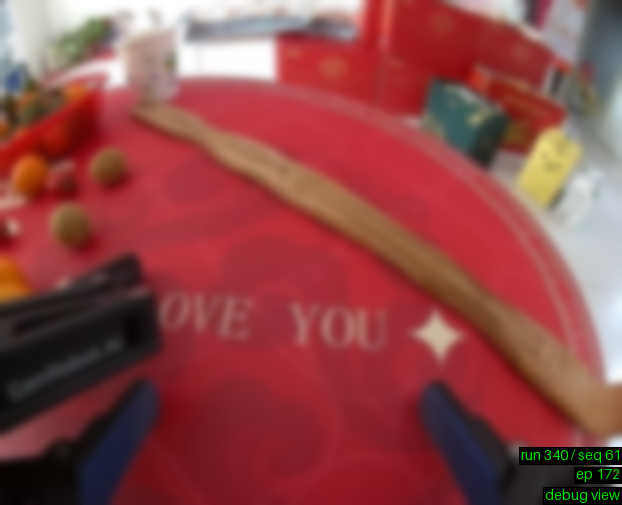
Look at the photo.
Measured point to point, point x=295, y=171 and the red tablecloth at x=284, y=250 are 5.6 centimetres apart.
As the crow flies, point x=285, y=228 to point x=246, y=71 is 146.1 centimetres.
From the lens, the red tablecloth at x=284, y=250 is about 15.3 centimetres away.
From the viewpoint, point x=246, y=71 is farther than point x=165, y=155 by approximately 109.4 centimetres.
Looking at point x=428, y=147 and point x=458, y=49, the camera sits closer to point x=428, y=147.
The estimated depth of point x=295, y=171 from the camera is 18.3 centimetres.
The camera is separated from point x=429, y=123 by 107.4 centimetres.
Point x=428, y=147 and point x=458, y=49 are 115.6 centimetres apart.
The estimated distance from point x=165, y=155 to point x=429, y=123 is 111.7 centimetres.
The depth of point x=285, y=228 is 16.3 centimetres.
